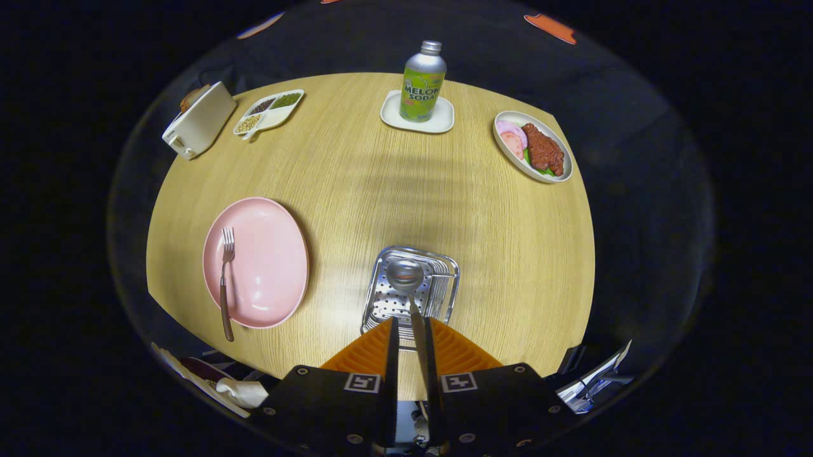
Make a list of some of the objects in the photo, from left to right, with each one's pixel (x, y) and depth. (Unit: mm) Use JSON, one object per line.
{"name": "pink plate", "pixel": [267, 277], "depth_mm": 235}
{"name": "white divided dish", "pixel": [273, 117], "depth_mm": 277}
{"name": "metal wire tray", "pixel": [435, 298], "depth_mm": 252}
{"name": "white divided dish", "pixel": [442, 120], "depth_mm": 319}
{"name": "white divided dish", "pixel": [518, 117], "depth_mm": 328}

